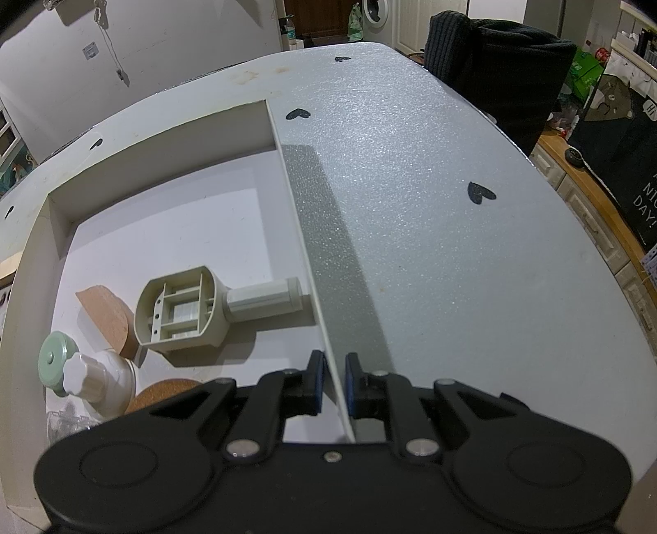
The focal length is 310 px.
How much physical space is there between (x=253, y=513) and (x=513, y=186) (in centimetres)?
29.0

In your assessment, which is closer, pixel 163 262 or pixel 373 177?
pixel 163 262

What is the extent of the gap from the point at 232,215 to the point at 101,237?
0.148m

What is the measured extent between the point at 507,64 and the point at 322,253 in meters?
0.474

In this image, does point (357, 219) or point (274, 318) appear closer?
point (274, 318)

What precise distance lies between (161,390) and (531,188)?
33.3 centimetres

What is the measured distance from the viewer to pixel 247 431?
5.8 cm

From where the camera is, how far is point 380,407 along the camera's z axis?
0.292ft

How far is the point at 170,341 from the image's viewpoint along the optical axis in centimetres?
15.6

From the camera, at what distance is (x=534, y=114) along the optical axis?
47.9 centimetres

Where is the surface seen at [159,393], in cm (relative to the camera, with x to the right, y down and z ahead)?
(-10.6, 6.5, 15.4)

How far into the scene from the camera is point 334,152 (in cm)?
25.9

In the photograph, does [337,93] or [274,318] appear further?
[337,93]

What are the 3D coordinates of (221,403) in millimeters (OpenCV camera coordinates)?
(-30, 31, 71)

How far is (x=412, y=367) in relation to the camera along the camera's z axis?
0.166m

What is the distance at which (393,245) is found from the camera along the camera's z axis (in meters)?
0.207

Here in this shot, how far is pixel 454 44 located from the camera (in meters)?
0.305
